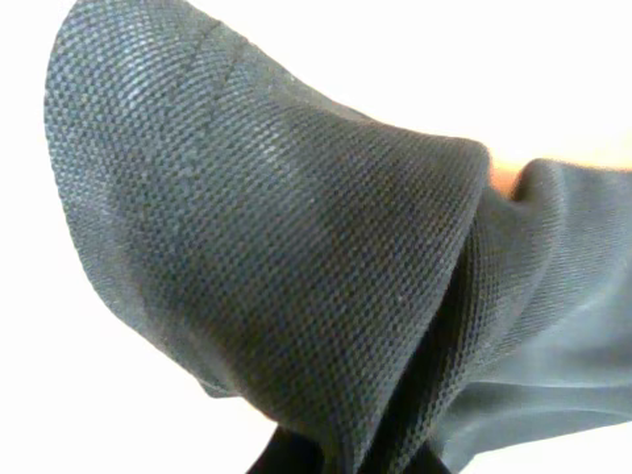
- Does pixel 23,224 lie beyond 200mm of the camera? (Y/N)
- N
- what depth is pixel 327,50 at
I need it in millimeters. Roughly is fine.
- 155mm
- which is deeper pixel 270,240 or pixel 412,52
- Pixel 412,52
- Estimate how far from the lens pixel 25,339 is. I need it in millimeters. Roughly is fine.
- 148mm
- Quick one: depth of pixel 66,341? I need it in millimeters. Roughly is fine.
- 151mm
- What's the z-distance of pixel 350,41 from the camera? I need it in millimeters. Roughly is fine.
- 157mm
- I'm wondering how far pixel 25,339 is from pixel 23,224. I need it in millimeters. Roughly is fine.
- 38mm
